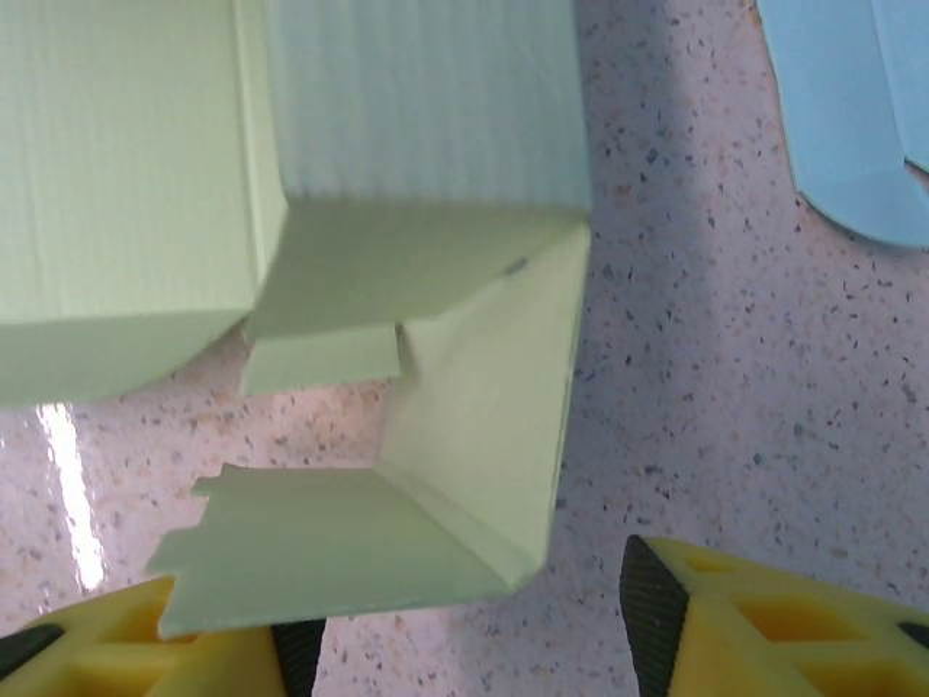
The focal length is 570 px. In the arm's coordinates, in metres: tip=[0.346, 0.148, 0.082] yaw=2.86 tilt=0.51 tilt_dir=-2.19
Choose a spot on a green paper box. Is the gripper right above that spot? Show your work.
Green paper box: pixel (388, 218)
Spot straight below the gripper: (475, 565)
Offset right in the image ≈ -0.015 m
Offset up in the image ≈ 0.049 m
Image right, in the arm's axes = (cos(yaw), sin(yaw)) = (cos(2.86), sin(2.86)) = (-0.961, 0.278)
Image up, in the arm's axes = (-sin(yaw), cos(yaw)) = (-0.278, -0.961)
Move = offset right × image right + offset up × image up = -0.015 × (-0.961, 0.278) + 0.049 × (-0.278, -0.961) = (0.001, -0.051) m
Goal = tip + move = (0.346, 0.148) + (0.001, -0.051) = (0.347, 0.097) m
Distance to move = √(0.001² + (-0.051)²) = 0.051 m
Lined up (within 0.02 m)? 0.051 ≥ 0.02, so no
